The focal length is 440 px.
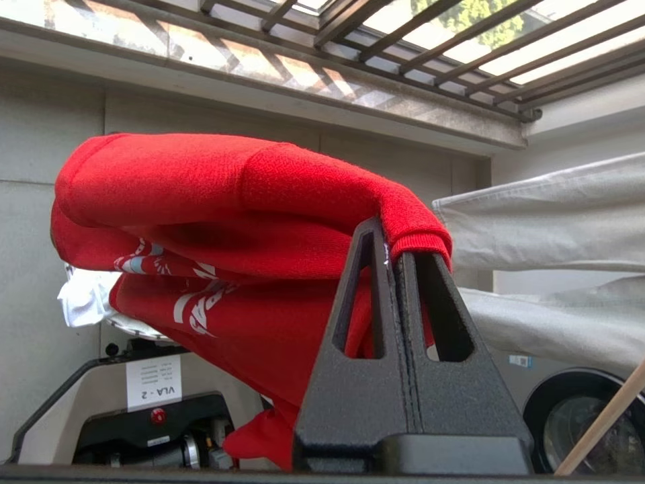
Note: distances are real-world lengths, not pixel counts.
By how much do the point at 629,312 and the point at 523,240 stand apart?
25.0cm

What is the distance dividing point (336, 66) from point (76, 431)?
1086mm

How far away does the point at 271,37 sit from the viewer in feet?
3.67

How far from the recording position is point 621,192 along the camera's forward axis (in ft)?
2.44

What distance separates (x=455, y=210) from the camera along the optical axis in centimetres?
101.8

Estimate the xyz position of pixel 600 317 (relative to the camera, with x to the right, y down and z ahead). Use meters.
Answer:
(0.516, 0.140, 0.765)

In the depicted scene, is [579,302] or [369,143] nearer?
[579,302]

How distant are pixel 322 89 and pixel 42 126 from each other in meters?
0.71

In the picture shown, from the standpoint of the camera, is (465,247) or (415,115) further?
(415,115)

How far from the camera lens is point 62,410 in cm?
86.9

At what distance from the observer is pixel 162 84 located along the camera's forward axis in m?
1.15

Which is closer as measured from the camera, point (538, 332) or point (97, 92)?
point (538, 332)

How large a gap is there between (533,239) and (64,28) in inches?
41.19

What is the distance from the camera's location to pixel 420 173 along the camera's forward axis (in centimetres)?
176.0

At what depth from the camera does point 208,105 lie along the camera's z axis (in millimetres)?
1308

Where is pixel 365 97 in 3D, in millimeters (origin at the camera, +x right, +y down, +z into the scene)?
(132, -437, 1318)

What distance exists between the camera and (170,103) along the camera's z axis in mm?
1260

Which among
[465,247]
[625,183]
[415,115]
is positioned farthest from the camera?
[415,115]

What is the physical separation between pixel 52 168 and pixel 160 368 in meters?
0.57

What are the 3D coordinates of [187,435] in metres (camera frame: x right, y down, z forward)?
(-0.311, 0.451, 1.025)

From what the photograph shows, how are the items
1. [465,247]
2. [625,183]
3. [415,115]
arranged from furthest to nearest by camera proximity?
[415,115] > [465,247] > [625,183]

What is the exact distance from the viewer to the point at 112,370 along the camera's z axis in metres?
0.90

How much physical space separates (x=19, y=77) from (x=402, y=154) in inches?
47.53
